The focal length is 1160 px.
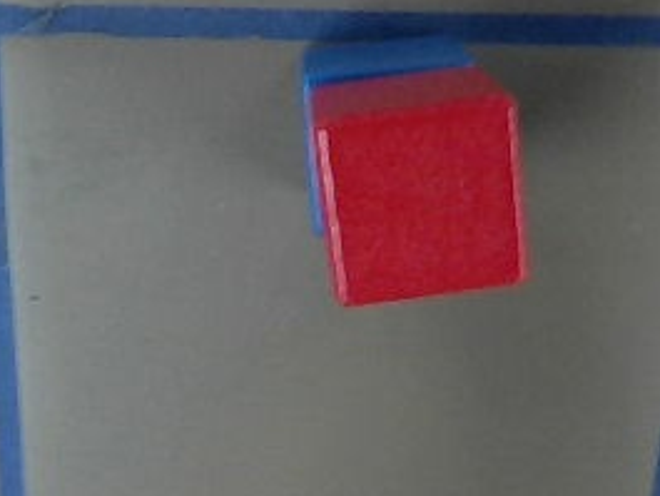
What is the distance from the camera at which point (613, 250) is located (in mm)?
393

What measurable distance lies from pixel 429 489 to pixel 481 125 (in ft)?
0.594

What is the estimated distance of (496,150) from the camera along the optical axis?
0.282 meters

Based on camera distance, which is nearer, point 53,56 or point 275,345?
point 53,56

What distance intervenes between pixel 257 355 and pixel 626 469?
139 millimetres

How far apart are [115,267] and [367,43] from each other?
0.368 ft

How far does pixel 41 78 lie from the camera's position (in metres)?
0.367

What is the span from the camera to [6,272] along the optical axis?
1.270 ft

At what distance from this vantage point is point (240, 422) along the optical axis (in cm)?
40.8

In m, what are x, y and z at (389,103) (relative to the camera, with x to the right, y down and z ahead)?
(0.015, -0.036, 0.288)

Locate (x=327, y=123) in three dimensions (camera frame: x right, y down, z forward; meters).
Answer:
(-0.001, -0.030, 0.279)

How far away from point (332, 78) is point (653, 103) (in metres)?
0.117

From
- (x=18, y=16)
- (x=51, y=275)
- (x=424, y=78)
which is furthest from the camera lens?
(x=51, y=275)

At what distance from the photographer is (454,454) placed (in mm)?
415

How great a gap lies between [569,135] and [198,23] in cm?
12.5

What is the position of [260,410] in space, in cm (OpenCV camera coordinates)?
(-2.5, 5.7, 40.6)

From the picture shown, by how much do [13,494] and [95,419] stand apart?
44mm

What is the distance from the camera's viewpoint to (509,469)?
417mm

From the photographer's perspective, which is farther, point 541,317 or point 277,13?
point 541,317

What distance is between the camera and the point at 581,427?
16.25 inches

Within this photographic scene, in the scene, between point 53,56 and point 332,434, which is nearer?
point 53,56

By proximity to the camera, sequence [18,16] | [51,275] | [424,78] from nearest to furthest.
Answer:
[424,78]
[18,16]
[51,275]

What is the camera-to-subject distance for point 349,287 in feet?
0.956
